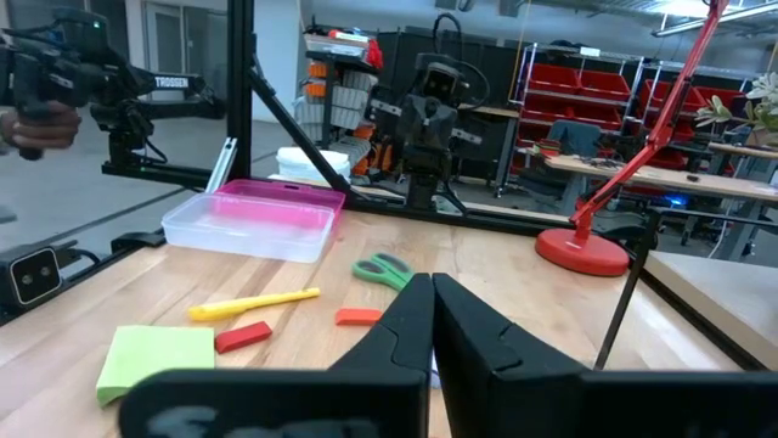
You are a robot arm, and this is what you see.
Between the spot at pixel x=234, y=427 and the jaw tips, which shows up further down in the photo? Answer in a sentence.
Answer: In the photo, the spot at pixel x=234, y=427 appears further down.
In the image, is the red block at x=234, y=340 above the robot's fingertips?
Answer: No.
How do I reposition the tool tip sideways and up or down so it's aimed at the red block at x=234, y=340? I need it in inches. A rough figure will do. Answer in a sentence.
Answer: You'd go 6 in to the left and 7 in down.
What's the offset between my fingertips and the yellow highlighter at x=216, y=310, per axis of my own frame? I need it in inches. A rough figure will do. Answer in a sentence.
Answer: You'd move 7 in to the left, 6 in down and 9 in forward.
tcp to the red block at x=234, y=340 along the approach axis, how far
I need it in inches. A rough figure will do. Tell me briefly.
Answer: Approx. 8 in.
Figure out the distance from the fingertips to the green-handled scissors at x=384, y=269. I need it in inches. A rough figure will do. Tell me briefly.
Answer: 16 in in a straight line.
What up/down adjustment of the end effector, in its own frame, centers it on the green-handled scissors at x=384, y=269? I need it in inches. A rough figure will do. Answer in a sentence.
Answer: The TCP, moving up or down in the gripper's frame to center on the green-handled scissors at x=384, y=269, needs to go 7 in down.
